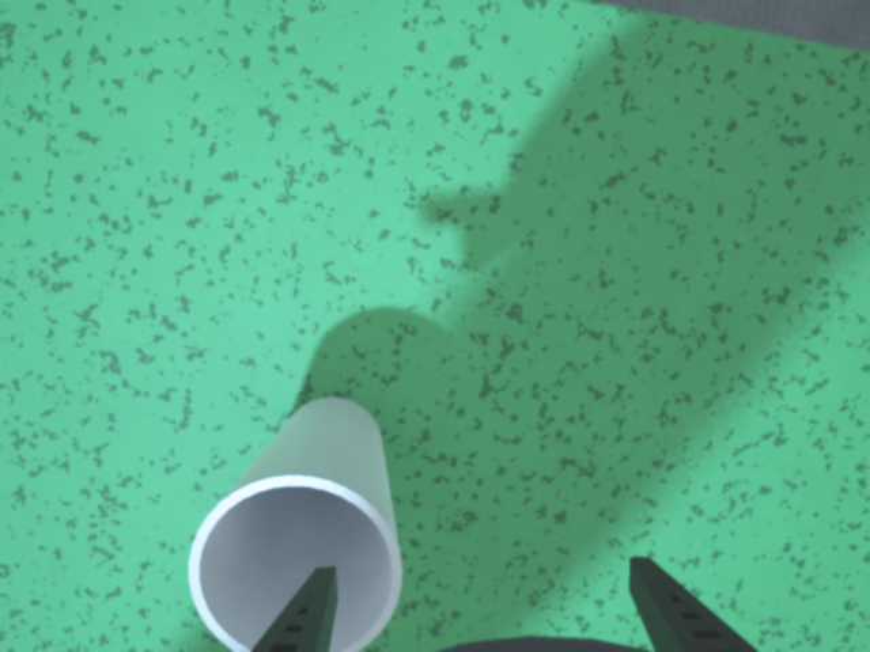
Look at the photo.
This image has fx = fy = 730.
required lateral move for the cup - left
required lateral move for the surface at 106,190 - left
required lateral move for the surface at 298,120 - left
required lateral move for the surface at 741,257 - right
